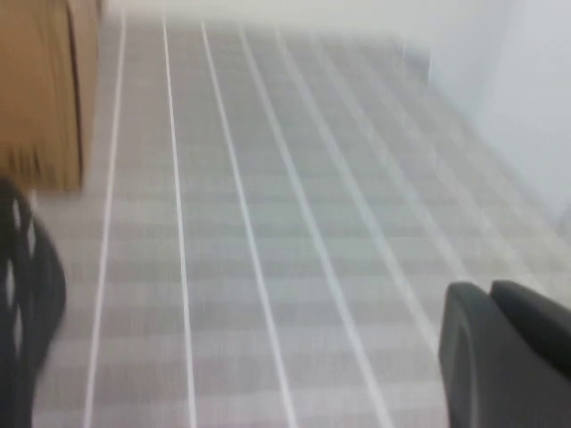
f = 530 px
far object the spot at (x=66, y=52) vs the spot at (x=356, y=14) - the spot at (x=356, y=14)
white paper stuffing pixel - can't see any white paper stuffing
